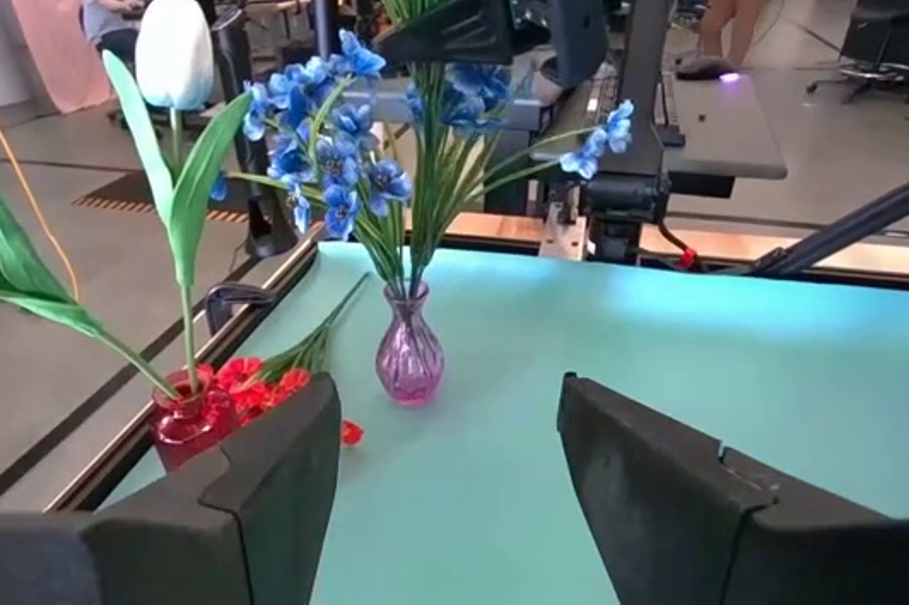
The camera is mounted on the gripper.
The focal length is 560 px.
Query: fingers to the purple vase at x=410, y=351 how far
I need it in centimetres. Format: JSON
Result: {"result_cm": 35.4}
